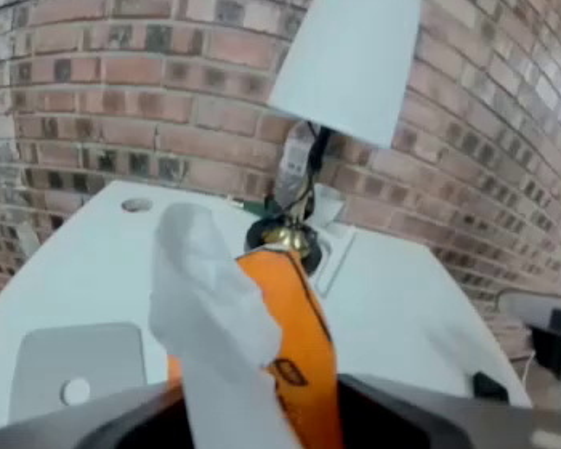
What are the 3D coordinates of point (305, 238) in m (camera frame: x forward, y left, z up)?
(0.384, -0.040, -0.021)

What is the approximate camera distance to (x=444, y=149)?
0.50 metres

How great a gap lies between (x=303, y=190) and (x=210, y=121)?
0.24 meters

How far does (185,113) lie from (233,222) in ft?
0.74

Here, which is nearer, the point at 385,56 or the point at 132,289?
the point at 385,56

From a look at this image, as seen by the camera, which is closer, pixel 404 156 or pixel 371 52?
pixel 371 52

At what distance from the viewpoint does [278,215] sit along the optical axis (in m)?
0.37

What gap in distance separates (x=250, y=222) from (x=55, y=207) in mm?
506

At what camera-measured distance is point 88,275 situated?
243 mm

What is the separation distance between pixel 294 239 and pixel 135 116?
0.38m

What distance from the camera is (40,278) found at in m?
0.21

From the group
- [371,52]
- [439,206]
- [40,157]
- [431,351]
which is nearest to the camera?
[371,52]

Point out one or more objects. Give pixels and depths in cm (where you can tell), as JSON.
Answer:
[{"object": "white shade", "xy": [347, 47], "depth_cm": 20.7}, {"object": "white tissue", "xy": [228, 400]}, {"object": "orange pack", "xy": [303, 334]}]

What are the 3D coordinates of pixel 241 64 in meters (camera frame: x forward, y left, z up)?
(0.392, 0.063, 0.282)

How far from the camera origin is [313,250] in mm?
394

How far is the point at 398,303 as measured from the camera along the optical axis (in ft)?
1.25

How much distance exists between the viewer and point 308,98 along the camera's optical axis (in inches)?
9.12

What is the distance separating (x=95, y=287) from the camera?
0.761ft
